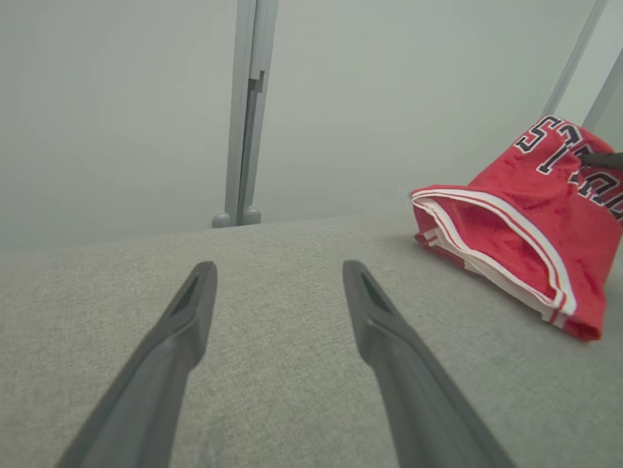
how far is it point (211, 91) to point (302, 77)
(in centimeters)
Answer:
18.3 centimeters
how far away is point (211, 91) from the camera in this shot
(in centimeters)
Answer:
52.1 centimeters
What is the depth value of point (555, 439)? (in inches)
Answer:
7.2 inches
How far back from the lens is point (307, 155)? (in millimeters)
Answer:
703 millimeters
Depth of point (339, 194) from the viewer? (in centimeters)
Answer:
81.1 centimeters
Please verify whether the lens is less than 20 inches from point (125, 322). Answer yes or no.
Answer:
yes
